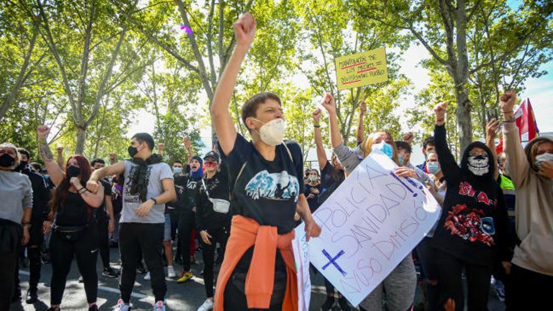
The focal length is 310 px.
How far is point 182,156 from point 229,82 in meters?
22.1

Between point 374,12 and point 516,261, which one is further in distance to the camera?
point 374,12

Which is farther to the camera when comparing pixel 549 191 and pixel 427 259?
pixel 427 259

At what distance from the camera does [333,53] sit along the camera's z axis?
15.7 m

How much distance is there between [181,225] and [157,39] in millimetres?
6775

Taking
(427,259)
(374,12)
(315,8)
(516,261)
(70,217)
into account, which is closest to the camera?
(516,261)

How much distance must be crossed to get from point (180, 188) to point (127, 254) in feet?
10.6

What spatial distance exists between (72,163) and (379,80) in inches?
173

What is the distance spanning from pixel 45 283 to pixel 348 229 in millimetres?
5708

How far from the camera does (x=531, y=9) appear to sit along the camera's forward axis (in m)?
9.50

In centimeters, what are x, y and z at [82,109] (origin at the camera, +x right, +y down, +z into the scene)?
(-732, -173, 1169)

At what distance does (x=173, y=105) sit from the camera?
25.0 metres

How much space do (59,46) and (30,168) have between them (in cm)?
906

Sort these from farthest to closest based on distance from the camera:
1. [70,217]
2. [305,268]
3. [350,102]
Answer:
[350,102], [70,217], [305,268]

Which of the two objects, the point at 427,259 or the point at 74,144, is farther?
the point at 74,144

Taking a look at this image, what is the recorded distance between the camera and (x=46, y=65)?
52.9ft

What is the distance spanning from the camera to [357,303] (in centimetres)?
249

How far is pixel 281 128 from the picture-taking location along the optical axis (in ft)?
6.32

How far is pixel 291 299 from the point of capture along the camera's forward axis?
1.82 m

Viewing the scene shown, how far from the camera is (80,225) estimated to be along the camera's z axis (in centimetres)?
391

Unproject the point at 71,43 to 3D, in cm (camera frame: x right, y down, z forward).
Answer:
(-799, -437, 1213)

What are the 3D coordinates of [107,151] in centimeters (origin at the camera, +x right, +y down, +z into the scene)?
(-2946, -66, 5422)

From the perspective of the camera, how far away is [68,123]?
1079 inches
